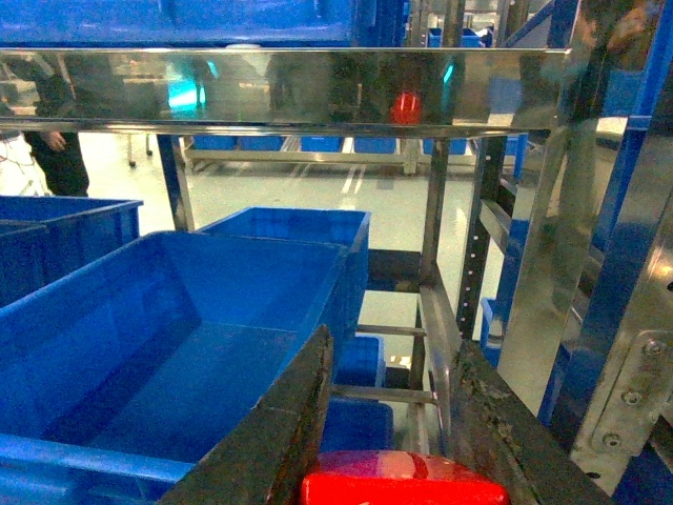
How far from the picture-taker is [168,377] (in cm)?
59.0

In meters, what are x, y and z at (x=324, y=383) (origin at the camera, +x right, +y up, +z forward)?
(-0.004, -0.025, 0.087)

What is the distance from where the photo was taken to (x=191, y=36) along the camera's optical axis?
10.71 inches

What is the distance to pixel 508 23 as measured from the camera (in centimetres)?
77.7

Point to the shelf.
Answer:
(447, 316)

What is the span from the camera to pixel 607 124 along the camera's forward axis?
21.2 cm

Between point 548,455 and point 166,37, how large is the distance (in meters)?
0.313

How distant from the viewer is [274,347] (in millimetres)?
662

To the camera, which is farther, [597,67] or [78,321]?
[78,321]

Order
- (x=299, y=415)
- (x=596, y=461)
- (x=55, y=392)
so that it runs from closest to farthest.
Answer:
(x=299, y=415) < (x=596, y=461) < (x=55, y=392)

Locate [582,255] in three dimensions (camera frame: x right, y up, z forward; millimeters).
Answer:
(144, 5, 253)

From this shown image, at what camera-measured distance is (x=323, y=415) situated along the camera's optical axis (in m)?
0.088

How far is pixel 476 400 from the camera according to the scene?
0.261 ft

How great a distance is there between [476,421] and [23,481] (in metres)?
0.323

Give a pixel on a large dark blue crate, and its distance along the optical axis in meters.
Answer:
(158,348), 0.647 meters

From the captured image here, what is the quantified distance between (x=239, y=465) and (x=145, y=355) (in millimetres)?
645

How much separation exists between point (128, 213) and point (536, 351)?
1.124m

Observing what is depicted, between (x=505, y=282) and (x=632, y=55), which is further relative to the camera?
(x=505, y=282)

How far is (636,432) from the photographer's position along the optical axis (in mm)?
349
